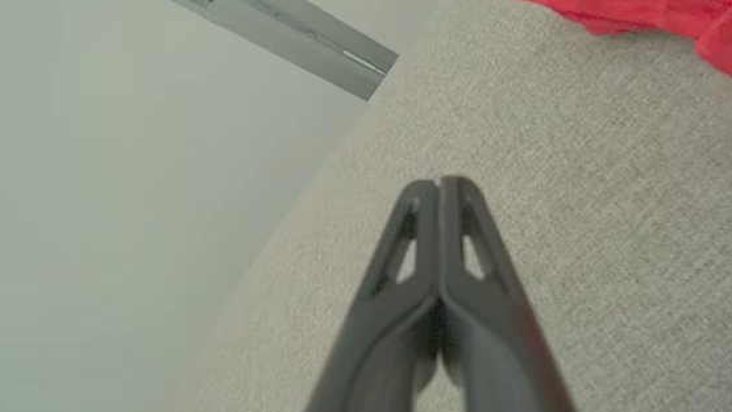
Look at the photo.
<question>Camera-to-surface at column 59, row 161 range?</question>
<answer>~768 mm</answer>
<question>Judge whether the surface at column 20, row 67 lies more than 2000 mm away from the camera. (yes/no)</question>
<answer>No</answer>
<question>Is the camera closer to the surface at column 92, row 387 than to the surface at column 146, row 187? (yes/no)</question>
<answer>No</answer>
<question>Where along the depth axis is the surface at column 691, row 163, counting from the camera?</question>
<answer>~184 mm</answer>
